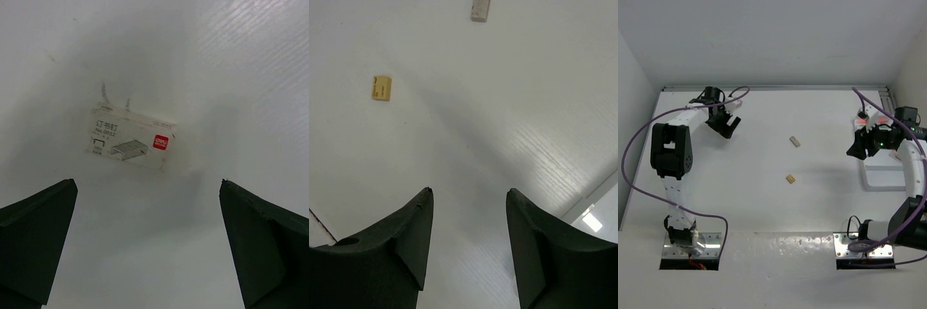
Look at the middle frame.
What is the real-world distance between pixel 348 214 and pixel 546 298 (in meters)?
0.36

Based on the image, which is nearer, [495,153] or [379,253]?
[379,253]

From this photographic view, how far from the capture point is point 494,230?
0.33 meters

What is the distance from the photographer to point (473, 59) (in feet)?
1.10

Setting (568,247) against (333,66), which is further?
(333,66)

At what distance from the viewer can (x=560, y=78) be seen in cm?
31.1

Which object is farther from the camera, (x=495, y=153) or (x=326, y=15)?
(x=326, y=15)

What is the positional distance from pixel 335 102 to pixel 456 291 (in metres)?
0.32

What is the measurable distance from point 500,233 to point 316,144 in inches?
11.84

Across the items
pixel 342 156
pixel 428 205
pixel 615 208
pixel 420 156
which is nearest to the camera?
pixel 428 205

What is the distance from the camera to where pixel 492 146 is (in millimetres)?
328

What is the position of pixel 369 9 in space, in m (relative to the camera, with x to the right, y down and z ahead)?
(-0.137, -0.210, 0.374)

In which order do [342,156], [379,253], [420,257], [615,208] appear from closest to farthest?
1. [379,253]
2. [420,257]
3. [615,208]
4. [342,156]

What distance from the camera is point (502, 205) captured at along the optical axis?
32.4 centimetres

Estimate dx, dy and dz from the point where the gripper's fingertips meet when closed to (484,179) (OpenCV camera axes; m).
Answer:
(0.024, 0.009, 0.181)

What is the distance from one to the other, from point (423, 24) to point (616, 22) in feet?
0.82

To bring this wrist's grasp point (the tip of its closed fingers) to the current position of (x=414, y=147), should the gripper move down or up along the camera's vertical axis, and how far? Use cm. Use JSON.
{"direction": "up", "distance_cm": 3.4}

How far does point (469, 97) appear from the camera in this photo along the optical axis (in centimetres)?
33.7

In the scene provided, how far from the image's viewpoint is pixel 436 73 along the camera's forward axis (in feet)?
1.14

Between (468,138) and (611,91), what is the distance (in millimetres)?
185

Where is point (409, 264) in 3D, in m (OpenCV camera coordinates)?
(-0.019, 0.039, 0.090)

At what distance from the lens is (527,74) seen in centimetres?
32.0

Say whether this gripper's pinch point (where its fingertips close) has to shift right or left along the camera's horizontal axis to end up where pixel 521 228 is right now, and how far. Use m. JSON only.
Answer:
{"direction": "right", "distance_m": 0.020}

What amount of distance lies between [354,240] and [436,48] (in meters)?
0.32

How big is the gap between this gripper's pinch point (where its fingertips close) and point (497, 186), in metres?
0.18

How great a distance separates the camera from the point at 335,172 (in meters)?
0.38

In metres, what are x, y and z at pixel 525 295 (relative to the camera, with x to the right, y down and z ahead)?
(0.025, 0.057, 0.100)
